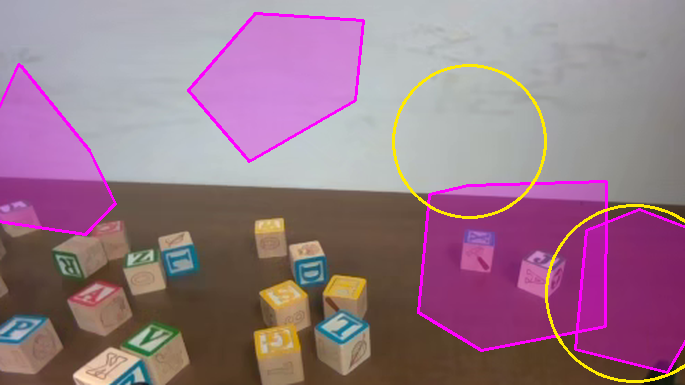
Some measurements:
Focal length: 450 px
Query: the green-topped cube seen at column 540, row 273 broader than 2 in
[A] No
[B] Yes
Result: A
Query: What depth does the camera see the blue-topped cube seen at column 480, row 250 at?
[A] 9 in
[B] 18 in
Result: B
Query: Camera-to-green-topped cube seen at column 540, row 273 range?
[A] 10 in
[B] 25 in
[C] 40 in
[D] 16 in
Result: D
